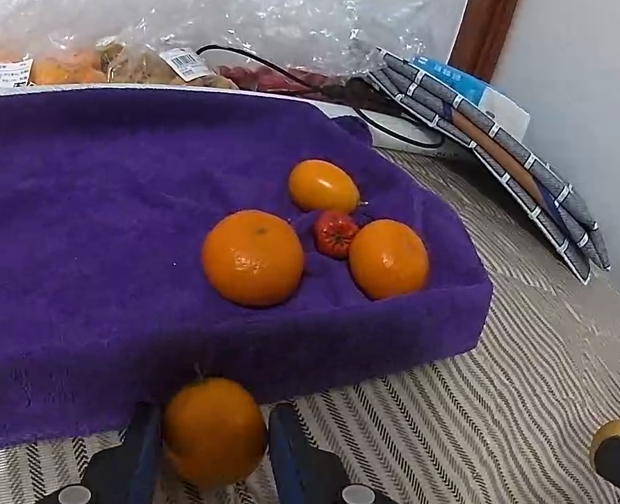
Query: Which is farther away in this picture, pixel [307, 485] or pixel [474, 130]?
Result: Pixel [474, 130].
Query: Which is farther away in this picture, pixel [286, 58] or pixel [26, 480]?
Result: Pixel [286, 58].
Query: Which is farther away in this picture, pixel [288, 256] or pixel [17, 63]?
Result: Pixel [17, 63].
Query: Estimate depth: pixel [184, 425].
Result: 0.104 m.
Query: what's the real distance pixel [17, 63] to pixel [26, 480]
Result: 0.310 m.
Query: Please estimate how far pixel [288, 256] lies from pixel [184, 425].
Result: 0.083 m.
